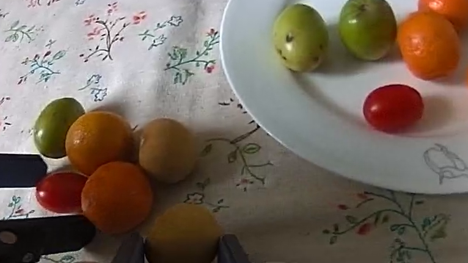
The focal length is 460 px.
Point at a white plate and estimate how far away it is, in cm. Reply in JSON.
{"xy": [457, 151], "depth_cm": 16.0}
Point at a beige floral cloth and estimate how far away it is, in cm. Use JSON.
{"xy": [107, 16], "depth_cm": 31.2}
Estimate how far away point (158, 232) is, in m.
0.142
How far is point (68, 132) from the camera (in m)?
0.218
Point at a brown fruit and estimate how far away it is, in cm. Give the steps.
Pixel: (168, 148)
Endpoints: (165, 183), (171, 119)
Size in the image = √((171 − 165)² + (183 − 119)²) = 64 px
Physical size ≈ 2.9 cm
Distance = focal length × physical size / size in the image = 460 × 2.9 / 64 = 20.8 cm
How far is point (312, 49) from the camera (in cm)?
20.1
